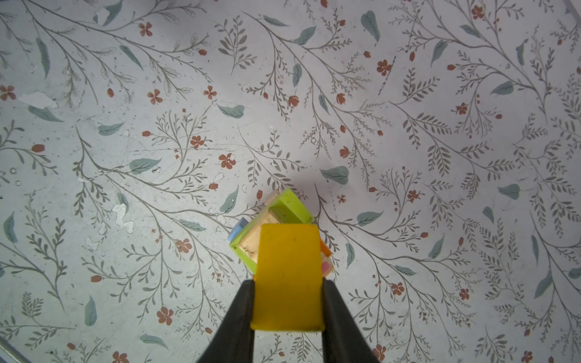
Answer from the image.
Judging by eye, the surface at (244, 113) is 0.217 meters from the camera.
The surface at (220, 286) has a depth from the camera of 0.222 meters.
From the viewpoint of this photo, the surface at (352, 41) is 0.226 meters away.
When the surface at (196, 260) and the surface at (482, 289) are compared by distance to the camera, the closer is the surface at (196, 260).
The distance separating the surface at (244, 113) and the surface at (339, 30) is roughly 0.136 meters.
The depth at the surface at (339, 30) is 0.224 meters.
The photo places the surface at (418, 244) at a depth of 0.245 meters.
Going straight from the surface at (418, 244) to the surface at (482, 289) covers 0.107 meters.
